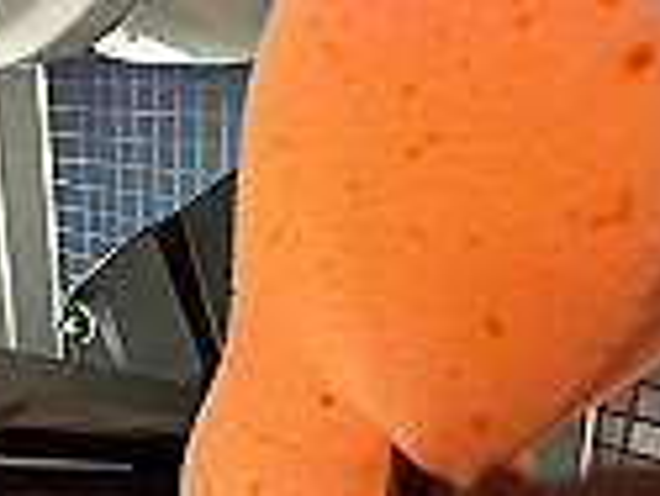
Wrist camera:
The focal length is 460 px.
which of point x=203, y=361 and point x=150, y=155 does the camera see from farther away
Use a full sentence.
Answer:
Of point x=203, y=361 and point x=150, y=155, the camera is farther from point x=150, y=155.
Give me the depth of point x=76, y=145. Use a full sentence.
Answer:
The distance from the camera to point x=76, y=145 is 100.2 centimetres.
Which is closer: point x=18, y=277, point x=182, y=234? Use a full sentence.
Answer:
From the camera's viewpoint, the closer of point x=18, y=277 and point x=182, y=234 is point x=182, y=234.
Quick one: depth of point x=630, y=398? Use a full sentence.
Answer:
The estimated depth of point x=630, y=398 from the camera is 59.5 centimetres.
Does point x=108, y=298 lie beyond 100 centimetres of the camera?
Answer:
no
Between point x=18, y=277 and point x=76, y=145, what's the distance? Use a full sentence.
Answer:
Point x=18, y=277 and point x=76, y=145 sit about 32.5 centimetres from each other.
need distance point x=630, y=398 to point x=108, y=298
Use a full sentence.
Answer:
The estimated distance from point x=108, y=298 to point x=630, y=398 is 71.0 centimetres.
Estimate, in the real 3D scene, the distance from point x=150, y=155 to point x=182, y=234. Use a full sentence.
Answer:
Point x=182, y=234 lies at a distance from point x=150, y=155 of about 39.1 centimetres.
